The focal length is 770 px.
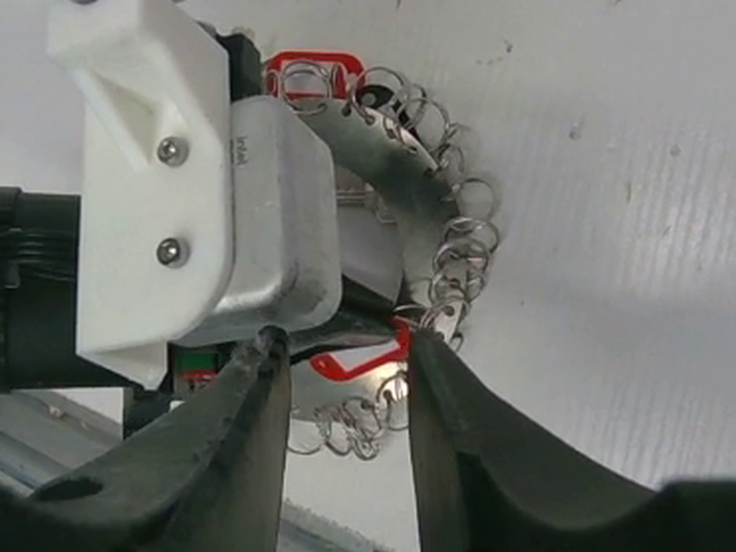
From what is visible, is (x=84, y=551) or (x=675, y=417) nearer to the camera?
(x=84, y=551)

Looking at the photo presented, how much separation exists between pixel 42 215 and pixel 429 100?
16.7cm

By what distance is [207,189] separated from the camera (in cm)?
13.7

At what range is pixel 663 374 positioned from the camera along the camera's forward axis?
276 millimetres

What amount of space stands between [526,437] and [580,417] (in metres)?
0.210

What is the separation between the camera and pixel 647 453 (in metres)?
0.280

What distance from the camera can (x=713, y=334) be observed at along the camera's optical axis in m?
0.268

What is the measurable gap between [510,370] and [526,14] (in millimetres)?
137

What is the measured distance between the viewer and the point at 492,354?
12.08 inches

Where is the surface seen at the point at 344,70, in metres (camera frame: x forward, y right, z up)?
(0.330, -0.010, 0.089)

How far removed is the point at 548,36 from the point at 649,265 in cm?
9.3

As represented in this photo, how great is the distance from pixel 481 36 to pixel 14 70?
283 mm

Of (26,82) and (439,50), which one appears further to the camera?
(26,82)

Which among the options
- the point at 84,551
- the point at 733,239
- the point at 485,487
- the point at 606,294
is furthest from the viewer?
the point at 606,294

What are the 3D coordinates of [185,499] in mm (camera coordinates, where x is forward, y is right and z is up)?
(69, -16, -20)

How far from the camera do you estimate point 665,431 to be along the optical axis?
0.909 ft

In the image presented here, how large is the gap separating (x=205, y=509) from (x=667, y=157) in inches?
9.64

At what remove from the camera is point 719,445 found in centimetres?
26.9

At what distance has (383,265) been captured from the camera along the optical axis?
31.6 cm

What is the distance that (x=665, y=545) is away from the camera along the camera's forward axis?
38mm

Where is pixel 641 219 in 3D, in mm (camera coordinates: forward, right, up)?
(277, 98, 20)

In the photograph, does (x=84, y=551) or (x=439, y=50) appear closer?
(x=84, y=551)

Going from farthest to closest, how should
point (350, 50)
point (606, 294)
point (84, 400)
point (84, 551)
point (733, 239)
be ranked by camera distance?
point (84, 400)
point (350, 50)
point (606, 294)
point (733, 239)
point (84, 551)
